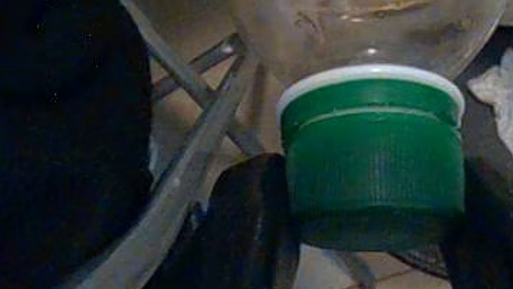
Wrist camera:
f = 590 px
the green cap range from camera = 8.2 centimetres.
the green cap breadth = 2.6 centimetres.
